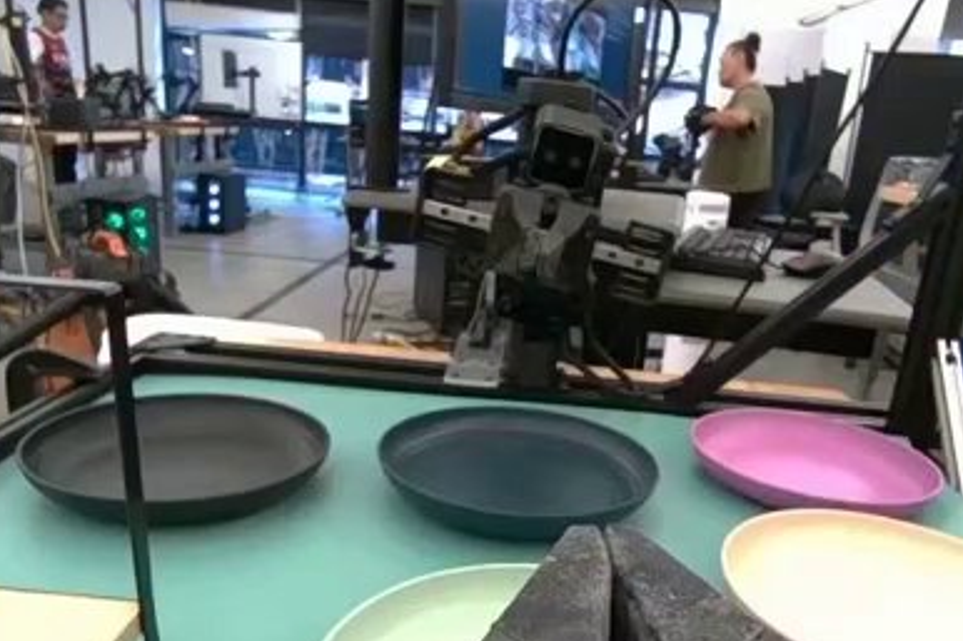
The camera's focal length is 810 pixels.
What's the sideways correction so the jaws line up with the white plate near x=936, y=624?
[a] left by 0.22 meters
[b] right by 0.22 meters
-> [b]
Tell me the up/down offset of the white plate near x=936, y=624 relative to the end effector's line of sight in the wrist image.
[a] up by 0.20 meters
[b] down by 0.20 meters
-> [b]
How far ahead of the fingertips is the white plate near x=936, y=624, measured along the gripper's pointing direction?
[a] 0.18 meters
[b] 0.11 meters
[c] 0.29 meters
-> [c]
